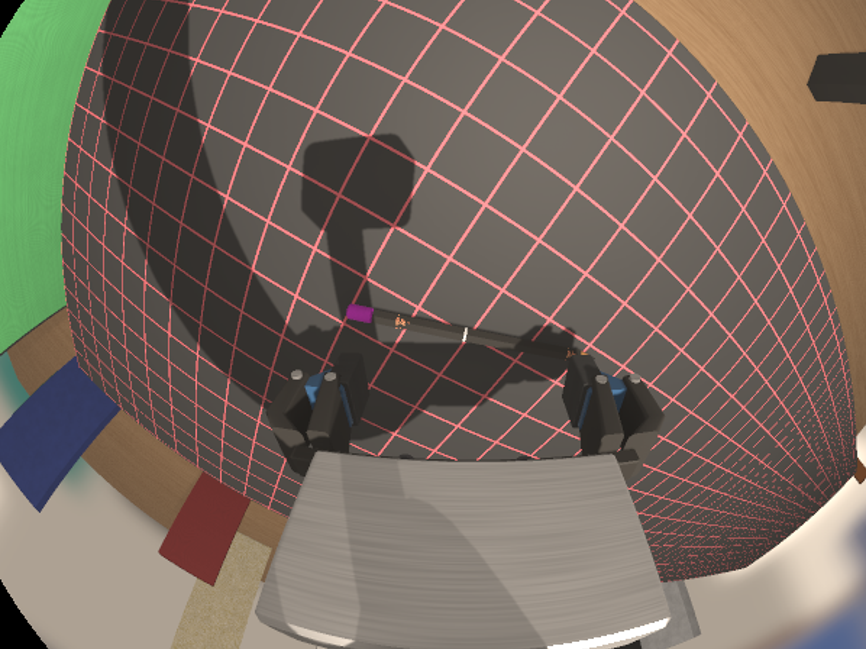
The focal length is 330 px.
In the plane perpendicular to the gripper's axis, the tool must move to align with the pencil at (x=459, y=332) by 3 mm to the left and 3 mm up.
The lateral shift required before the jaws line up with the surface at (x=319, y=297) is 80 mm to the left.
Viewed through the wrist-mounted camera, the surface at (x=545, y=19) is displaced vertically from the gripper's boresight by 160 mm up.
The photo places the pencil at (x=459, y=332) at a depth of 171 mm.
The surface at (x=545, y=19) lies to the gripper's right.
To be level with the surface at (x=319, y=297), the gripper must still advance 41 mm.
